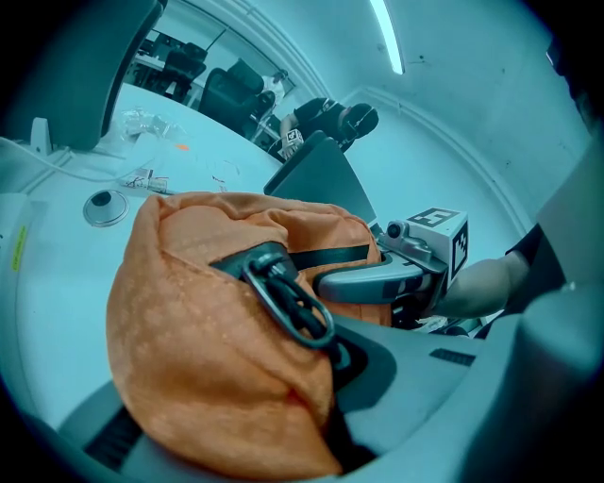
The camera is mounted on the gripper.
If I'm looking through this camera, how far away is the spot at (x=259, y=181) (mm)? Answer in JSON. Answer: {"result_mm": 451}
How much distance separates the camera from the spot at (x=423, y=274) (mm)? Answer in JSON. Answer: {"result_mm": 117}
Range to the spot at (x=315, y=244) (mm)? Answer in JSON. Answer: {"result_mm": 129}
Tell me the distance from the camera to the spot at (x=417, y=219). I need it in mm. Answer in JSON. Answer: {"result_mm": 157}
